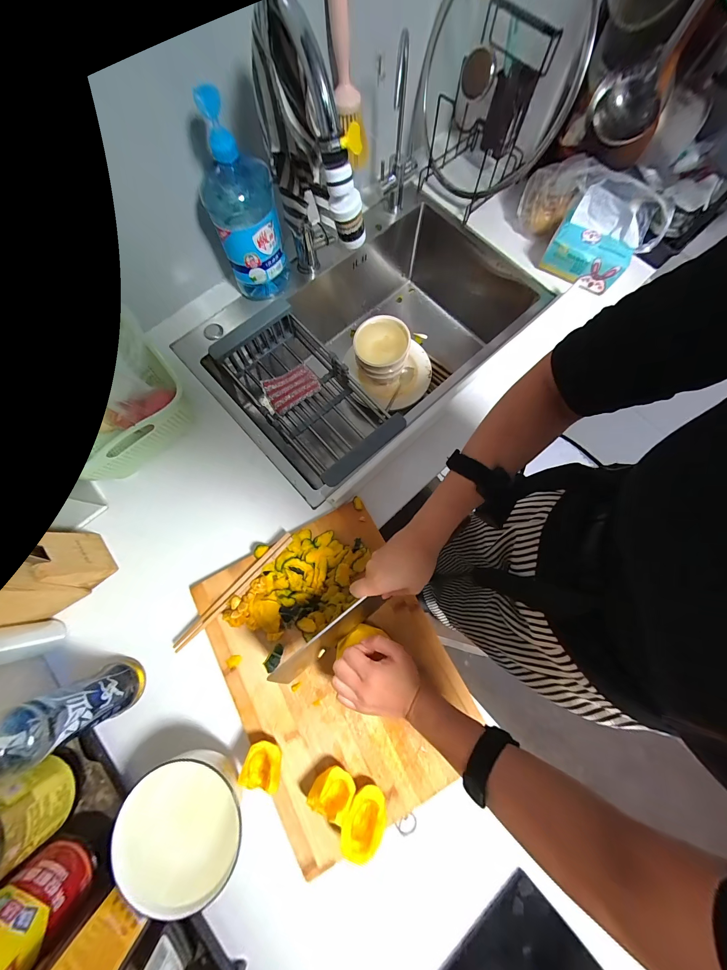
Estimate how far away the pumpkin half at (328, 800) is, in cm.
41.4
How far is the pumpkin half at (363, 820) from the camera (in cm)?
40.7
